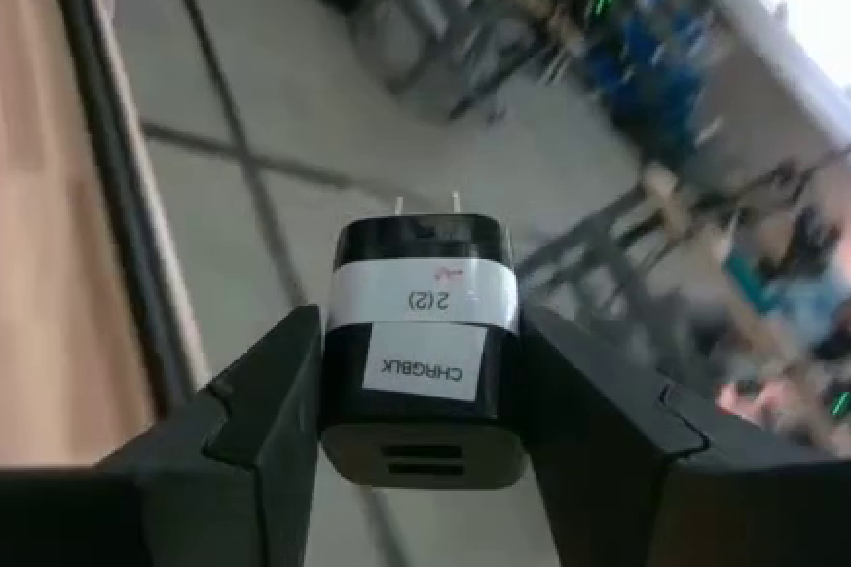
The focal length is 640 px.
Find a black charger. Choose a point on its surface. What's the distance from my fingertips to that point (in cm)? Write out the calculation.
Where the fingertips would meet: pixel (431, 339), depth: about 10.9 cm
Black charger: pixel (421, 343), depth: about 9.3 cm
Ahead = object depth - fingertip depth = 9.3 - 10.9 = -1.6 cm
Right of the fingertips: about -0.3 cm
Down from the fingertips: about -0.2 cm
Distance = sqrt(ahead^2 + right^2 + down^2) = sqrt((-1.6)^2 + (-0.3)^2 + (-0.2)^2) = 1.6 cm
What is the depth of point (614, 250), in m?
2.56
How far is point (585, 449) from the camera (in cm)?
7.7
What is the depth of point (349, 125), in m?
2.76
